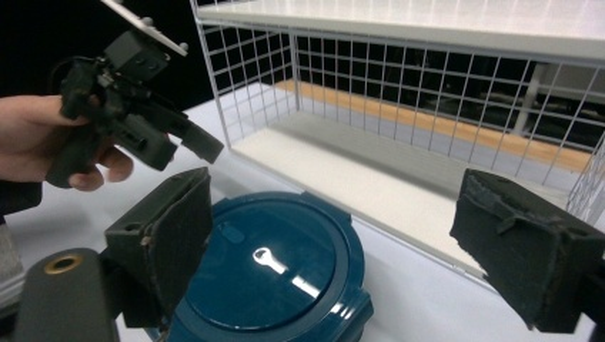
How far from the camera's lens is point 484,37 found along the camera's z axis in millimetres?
171

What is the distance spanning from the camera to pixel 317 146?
441mm

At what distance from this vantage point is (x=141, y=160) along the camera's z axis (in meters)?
0.212

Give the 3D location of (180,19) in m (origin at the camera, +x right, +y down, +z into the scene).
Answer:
(-0.317, -0.396, 0.805)

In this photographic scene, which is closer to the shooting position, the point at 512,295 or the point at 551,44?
the point at 512,295

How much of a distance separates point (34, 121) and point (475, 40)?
317mm

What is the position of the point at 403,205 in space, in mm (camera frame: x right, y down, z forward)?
(107, 38, 329)

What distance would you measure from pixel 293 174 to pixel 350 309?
227mm

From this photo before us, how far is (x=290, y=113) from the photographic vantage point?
0.544 meters

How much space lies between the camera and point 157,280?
0.065m

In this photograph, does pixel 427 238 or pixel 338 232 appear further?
pixel 427 238

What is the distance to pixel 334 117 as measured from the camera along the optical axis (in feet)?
1.718

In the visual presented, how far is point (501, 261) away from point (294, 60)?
469 mm

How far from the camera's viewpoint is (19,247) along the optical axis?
1.107ft

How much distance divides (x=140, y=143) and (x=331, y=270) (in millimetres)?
153

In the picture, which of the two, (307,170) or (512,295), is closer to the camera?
(512,295)

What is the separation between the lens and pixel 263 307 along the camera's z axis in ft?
0.610

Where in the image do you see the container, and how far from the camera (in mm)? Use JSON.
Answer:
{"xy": [276, 275], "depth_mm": 204}
